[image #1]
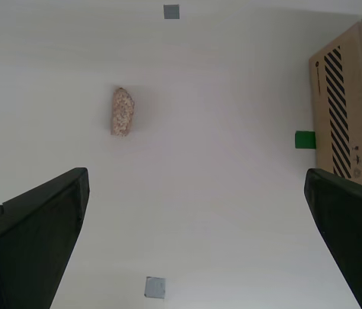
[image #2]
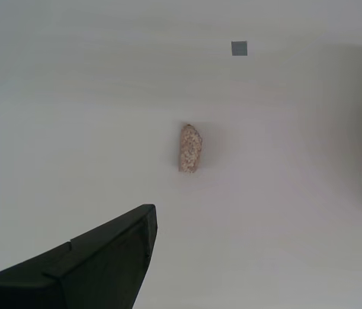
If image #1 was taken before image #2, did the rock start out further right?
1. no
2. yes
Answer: 1. no
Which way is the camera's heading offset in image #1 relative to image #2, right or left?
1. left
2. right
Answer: 2. right
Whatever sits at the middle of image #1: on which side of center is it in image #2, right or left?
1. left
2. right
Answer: 2. right
